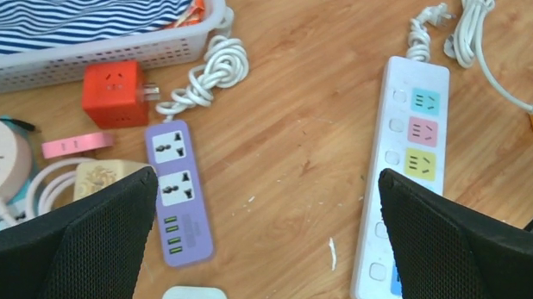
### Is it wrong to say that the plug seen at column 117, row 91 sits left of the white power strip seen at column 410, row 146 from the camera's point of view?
No.

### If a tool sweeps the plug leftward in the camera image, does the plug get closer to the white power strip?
No.

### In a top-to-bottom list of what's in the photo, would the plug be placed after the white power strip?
No.

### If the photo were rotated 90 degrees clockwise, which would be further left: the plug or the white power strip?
The white power strip.

